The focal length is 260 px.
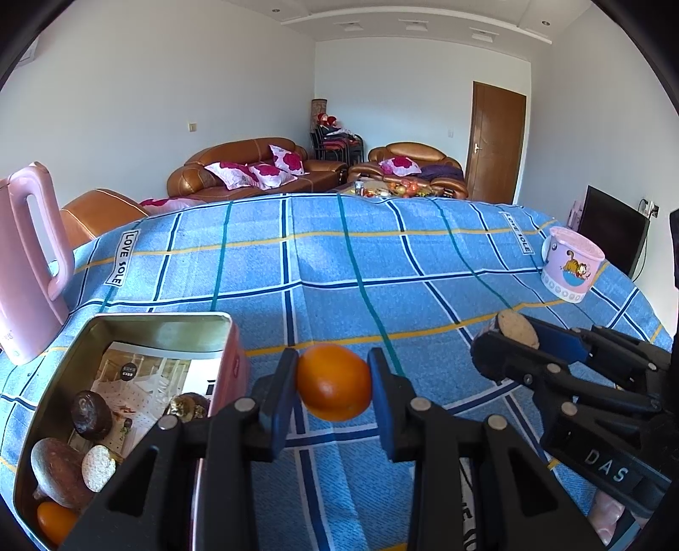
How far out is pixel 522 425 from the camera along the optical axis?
0.132 m

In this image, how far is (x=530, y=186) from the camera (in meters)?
2.798

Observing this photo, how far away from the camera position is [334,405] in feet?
0.325

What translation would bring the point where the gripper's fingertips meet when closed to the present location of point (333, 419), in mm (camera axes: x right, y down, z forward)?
(1, 22, -28)

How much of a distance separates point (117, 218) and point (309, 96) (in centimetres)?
396.8

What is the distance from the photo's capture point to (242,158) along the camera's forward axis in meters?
2.345

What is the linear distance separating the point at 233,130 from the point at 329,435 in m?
3.195

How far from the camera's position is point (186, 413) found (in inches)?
4.81

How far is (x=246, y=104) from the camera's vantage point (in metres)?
2.433

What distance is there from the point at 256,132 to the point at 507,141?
144.56 inches

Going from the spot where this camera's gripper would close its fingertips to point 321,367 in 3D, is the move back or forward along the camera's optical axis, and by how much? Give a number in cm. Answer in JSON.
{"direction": "back", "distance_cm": 2.6}

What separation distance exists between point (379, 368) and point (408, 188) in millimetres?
1967

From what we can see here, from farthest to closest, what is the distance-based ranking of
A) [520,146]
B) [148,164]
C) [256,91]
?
1. [520,146]
2. [256,91]
3. [148,164]

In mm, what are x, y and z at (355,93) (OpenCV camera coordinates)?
(378, -3189, 3304)

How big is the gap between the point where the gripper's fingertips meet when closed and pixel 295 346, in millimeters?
78

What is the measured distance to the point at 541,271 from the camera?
0.321 meters

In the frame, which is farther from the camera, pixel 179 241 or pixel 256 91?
pixel 256 91

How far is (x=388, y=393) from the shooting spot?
8.5 centimetres

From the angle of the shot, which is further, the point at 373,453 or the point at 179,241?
the point at 179,241

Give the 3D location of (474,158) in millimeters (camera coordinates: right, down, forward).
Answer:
(2215, -2039, 3212)

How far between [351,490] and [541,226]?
53.1 cm

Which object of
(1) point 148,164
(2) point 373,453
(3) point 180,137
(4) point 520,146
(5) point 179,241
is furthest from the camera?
(4) point 520,146

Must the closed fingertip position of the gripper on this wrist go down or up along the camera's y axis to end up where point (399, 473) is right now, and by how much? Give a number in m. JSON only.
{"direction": "down", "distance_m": 0.072}

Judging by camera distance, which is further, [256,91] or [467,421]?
[256,91]

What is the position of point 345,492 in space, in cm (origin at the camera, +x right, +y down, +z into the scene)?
(0.7, 11.0, 10.9)

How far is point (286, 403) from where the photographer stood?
88 millimetres

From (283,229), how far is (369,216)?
0.380ft
